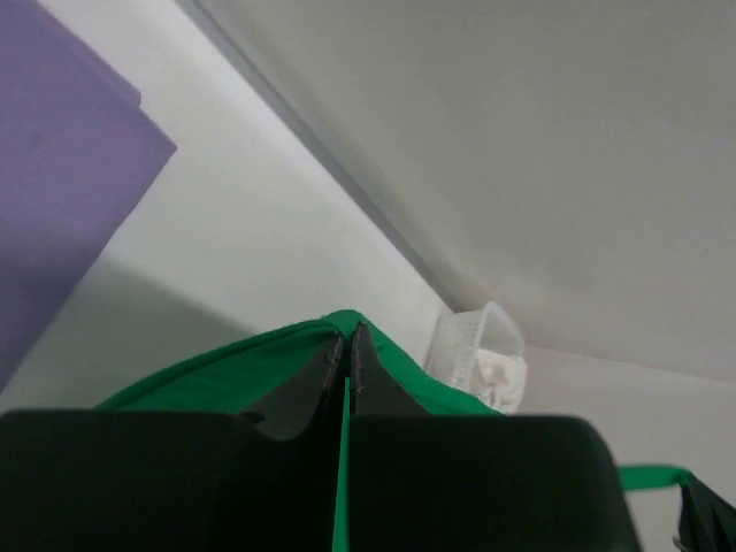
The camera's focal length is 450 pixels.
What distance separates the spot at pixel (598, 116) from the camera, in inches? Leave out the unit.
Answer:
14.6
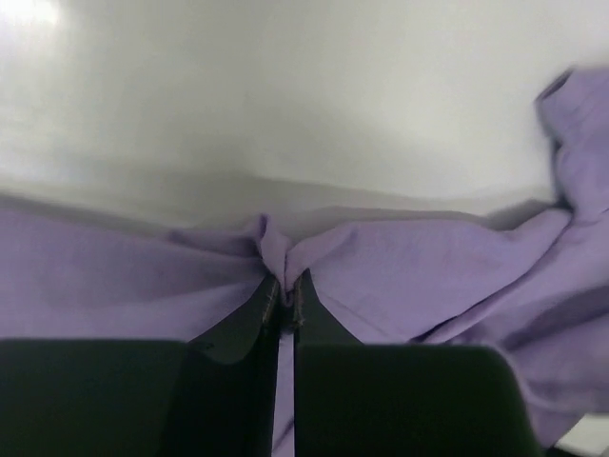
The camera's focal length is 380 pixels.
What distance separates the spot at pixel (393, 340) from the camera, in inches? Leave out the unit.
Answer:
7.9
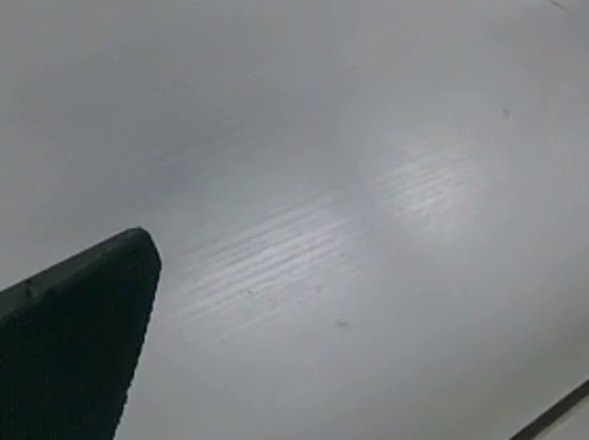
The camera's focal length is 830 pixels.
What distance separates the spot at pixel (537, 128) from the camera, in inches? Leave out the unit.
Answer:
18.2
